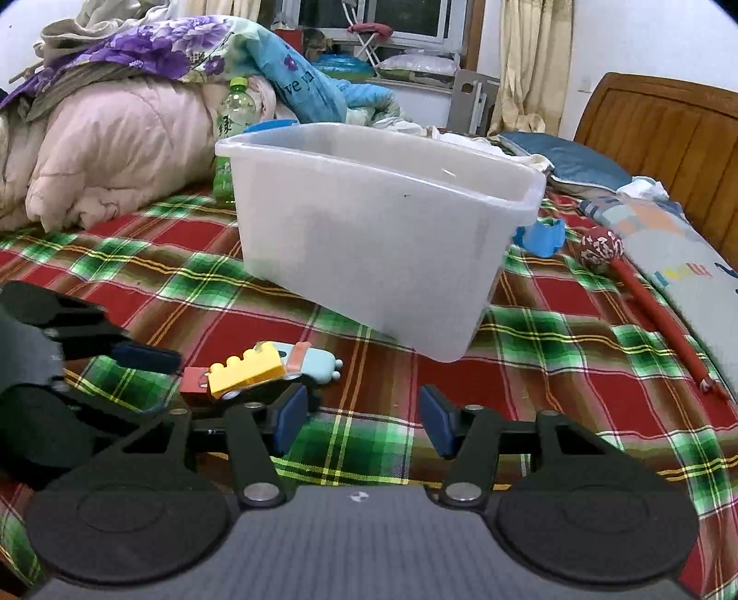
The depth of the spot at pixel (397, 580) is 37 mm.
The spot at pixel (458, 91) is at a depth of 1723 mm.
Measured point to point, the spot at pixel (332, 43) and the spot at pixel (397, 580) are 2846 mm apart.
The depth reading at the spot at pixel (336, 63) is 1656 mm.
